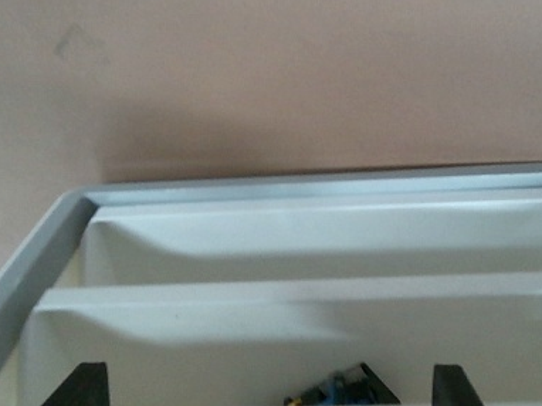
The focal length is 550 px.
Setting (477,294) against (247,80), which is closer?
(477,294)

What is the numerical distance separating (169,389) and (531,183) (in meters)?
0.20

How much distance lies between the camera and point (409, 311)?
219 mm

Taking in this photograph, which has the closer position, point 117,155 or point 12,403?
point 12,403

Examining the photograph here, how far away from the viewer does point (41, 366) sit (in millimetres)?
229

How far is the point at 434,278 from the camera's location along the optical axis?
21.9 centimetres

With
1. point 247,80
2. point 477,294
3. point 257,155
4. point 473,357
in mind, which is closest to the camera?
point 477,294

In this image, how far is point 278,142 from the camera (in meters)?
0.29

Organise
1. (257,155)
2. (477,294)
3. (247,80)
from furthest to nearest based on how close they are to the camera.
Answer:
(257,155) → (247,80) → (477,294)

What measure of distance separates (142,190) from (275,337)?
0.11 m

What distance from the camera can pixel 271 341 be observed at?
0.777ft

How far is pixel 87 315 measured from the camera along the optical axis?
232 mm

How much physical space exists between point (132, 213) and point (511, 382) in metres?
0.20

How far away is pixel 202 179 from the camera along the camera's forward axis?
0.991 feet

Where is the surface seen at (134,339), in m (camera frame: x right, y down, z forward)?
(-0.058, 0.058, 0.240)

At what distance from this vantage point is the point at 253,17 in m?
0.25

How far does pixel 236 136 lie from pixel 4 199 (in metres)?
0.14

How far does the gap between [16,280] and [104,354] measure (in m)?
0.05

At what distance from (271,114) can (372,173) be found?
0.197ft

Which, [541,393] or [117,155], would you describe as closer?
[541,393]

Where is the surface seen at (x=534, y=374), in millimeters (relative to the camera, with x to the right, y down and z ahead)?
(115, 75, 235)

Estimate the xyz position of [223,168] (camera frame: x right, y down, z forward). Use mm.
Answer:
(-25, -19, 298)

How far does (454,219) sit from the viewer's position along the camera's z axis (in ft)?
0.89
